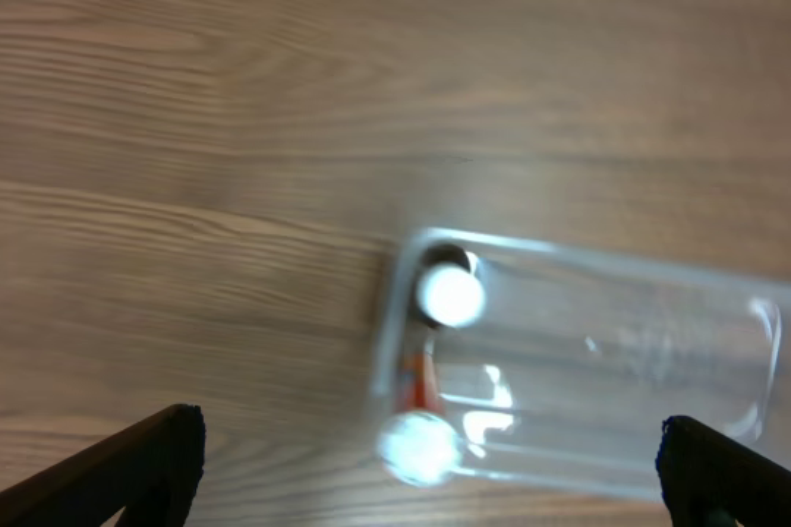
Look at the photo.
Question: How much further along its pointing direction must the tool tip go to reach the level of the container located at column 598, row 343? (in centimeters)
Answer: 22.8cm

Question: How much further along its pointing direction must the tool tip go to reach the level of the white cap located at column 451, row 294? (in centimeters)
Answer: 13.5cm

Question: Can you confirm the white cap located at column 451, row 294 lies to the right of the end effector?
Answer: yes

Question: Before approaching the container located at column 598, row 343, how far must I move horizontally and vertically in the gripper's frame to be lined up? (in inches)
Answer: right 5.1in; down 5.5in

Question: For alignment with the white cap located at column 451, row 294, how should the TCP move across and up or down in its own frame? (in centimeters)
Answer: right 1.2cm; down 4.5cm

